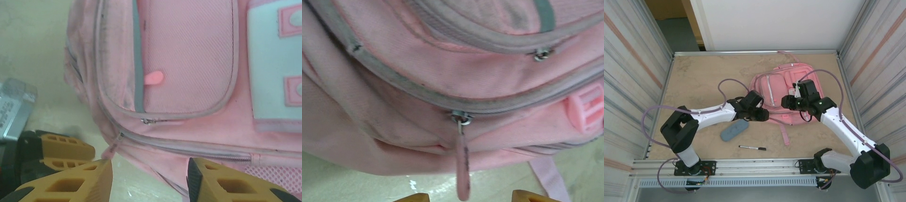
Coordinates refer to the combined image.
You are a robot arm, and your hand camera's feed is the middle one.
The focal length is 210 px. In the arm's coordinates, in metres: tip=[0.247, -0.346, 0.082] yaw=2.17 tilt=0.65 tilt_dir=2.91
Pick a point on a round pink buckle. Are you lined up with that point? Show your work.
Round pink buckle: at (586, 108)
Going straight down, the gripper lands at: (463, 196)
Offset right in the picture ≈ 0.101 m
Offset up in the picture ≈ 0.043 m
Picture right, in the arm's axes = (cos(yaw), sin(yaw)) = (cos(2.17), sin(2.17)) = (-0.564, 0.826)
Picture up, in the arm's axes = (-sin(yaw), cos(yaw)) = (-0.826, -0.564)
Move = offset right × picture right + offset up × picture up = 0.101 × (-0.564, 0.826) + 0.043 × (-0.826, -0.564) = (-0.092, 0.059) m
Goal = tip + move = (0.247, -0.346) + (-0.092, 0.059) = (0.155, -0.287) m
Distance to move = √((-0.092)² + 0.059²) = 0.109 m
Lined up (within 0.02 m)? 0.109 ≥ 0.02, so no
